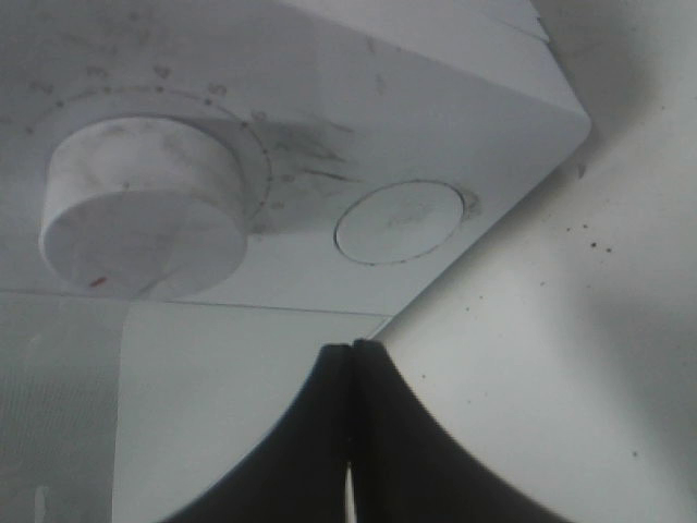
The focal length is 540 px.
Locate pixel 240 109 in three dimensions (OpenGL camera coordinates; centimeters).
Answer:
(-2.0, 2.5, -10.2)

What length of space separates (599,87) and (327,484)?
0.131 metres

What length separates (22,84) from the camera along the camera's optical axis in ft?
0.292

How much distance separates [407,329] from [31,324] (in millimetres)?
125

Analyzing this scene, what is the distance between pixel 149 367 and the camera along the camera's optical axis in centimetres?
18.2

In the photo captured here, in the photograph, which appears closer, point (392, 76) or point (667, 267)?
point (392, 76)

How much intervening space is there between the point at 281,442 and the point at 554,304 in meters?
0.102

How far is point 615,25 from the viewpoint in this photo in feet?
0.488

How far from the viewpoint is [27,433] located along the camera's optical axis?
0.668 ft

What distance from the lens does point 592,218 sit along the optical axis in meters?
0.147

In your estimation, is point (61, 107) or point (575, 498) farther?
point (575, 498)

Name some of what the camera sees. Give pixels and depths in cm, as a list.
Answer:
- microwave dial (142, 213): 9.5 cm

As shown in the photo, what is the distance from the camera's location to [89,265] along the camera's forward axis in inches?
4.08

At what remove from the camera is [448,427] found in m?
0.184

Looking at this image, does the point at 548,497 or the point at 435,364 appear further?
the point at 435,364

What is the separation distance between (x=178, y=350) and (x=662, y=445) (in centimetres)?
13.7

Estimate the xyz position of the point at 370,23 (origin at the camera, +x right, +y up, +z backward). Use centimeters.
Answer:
(0.4, 3.9, -9.8)

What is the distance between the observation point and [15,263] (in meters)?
0.126
